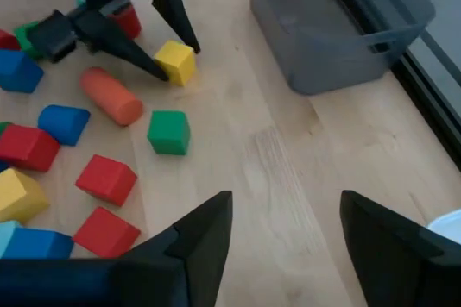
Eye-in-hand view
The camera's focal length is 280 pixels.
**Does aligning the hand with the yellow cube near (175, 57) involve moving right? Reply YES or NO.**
NO.

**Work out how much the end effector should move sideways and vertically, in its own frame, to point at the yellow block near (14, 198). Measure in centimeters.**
19.9cm to the left, then 5.1cm down.

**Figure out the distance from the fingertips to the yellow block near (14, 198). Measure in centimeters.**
About 22.4cm.

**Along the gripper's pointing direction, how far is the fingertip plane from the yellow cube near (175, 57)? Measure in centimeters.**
About 20.2cm.

